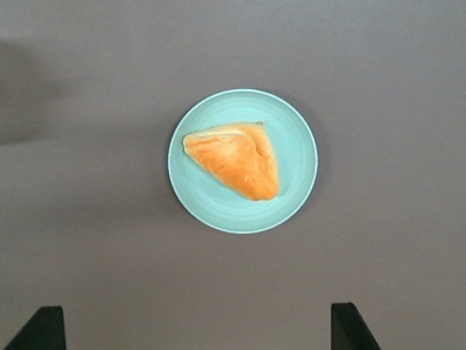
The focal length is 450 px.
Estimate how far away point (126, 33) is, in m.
0.60
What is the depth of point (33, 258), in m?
0.67
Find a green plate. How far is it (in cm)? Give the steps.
Position in the image: (223, 209)
Edges: (168, 161), (317, 161)
Size in pixels = 317 − 168 = 149 px
True size ≈ 20.0 cm
Distance from the camera = focal length × true size ÷ size in pixels = 450 × 20.0 ÷ 149 = 60.4 cm
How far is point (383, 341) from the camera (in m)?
0.69
